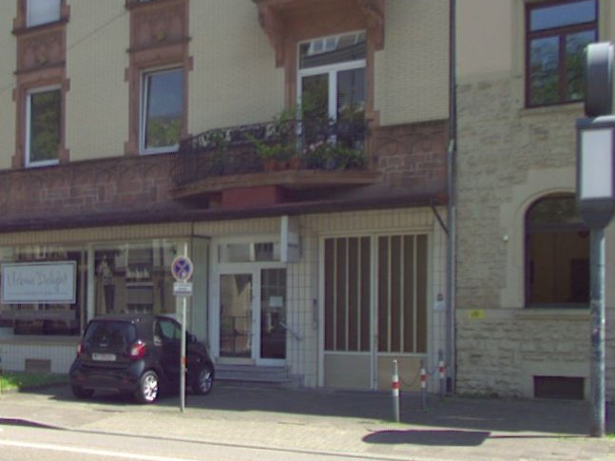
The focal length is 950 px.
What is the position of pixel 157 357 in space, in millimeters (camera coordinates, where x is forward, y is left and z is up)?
(16407, 2578, -2147)

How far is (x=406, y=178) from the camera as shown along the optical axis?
63.7 ft

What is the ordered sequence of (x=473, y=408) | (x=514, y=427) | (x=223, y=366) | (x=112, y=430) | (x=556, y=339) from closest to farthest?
(x=112, y=430), (x=514, y=427), (x=473, y=408), (x=556, y=339), (x=223, y=366)

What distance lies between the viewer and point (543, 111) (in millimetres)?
18587

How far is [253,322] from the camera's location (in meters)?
23.6

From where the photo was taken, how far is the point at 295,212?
785 inches

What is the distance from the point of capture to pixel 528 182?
61.0 feet

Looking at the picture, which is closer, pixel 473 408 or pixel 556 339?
pixel 473 408

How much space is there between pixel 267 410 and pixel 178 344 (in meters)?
1.81

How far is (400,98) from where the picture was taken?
19.6 meters

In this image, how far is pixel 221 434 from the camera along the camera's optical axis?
12.5m

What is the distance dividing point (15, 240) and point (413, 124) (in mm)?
10656

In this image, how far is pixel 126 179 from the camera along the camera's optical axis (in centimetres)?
2183

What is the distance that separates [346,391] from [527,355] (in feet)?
10.7

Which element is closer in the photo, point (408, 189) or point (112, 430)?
point (112, 430)

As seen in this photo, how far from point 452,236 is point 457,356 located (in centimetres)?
217

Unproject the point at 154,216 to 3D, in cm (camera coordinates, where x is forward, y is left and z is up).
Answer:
(2147, 342, 35)

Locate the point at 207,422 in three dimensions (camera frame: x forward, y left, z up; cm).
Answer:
(1357, 140, -267)

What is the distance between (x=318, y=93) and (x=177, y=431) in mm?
10594

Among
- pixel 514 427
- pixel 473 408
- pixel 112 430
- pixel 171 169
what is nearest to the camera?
pixel 112 430

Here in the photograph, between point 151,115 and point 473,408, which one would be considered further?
point 151,115

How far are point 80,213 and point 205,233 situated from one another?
2892mm

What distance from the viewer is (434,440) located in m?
12.7
